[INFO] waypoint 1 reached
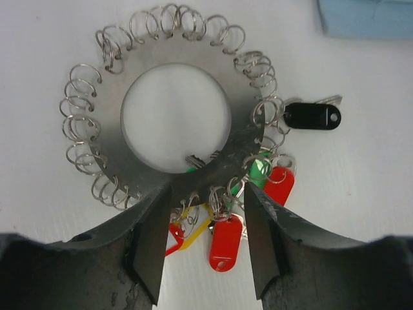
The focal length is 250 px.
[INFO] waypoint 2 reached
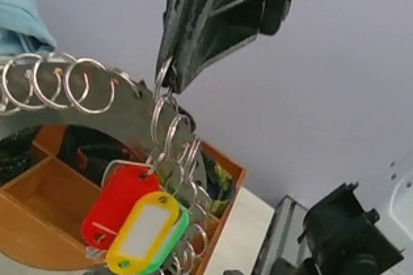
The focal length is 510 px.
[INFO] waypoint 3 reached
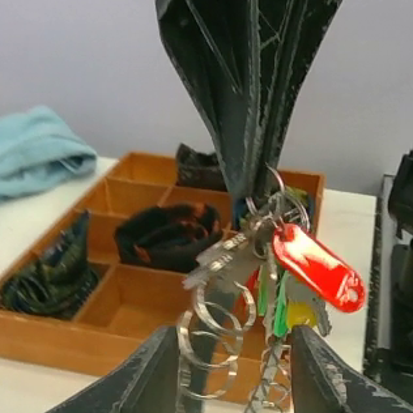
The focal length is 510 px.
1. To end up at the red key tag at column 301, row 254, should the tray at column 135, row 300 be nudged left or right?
right
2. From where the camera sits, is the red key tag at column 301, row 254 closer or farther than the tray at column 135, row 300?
closer
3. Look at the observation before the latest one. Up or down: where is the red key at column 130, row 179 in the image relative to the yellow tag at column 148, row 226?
up
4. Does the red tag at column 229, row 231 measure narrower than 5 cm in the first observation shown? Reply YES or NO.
YES
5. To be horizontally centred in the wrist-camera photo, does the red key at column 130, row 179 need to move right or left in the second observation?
right
